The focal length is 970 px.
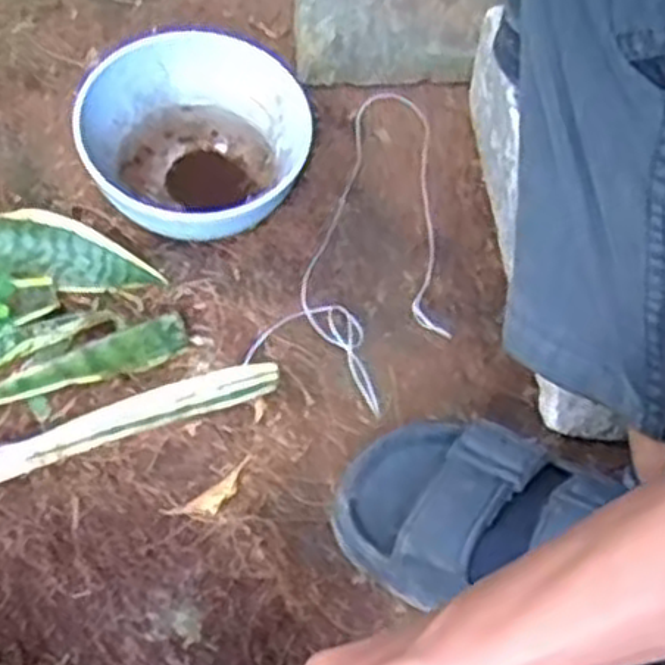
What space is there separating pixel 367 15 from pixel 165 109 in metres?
0.17

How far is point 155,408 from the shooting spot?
61.6 cm

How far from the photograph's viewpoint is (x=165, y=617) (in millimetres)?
560

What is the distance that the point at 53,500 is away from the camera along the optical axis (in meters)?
0.59

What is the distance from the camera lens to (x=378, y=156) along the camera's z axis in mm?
730

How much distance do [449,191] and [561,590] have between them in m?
0.44

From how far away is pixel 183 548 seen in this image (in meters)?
0.58

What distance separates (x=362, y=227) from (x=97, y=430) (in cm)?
23.4

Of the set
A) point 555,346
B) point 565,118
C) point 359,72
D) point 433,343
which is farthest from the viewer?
point 359,72

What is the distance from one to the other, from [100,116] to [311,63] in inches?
6.51

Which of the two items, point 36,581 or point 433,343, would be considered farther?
point 433,343

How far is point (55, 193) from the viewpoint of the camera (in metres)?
0.69

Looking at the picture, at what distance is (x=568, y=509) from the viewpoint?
521mm

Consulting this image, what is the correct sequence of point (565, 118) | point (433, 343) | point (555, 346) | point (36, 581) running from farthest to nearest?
point (433, 343), point (36, 581), point (555, 346), point (565, 118)

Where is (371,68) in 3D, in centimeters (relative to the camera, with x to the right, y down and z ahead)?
(3.0, -20.1, 73.9)

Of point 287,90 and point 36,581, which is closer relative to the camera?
point 36,581

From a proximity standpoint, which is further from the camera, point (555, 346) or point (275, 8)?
point (275, 8)

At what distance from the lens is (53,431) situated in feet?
1.97

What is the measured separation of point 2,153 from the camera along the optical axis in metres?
0.70

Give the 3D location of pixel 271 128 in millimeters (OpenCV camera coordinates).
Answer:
(-43, -145, 693)

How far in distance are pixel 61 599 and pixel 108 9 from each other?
1.532 feet

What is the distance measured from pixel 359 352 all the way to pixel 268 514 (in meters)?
0.13

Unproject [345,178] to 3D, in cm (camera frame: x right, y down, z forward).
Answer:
(1.0, -11.4, 72.3)
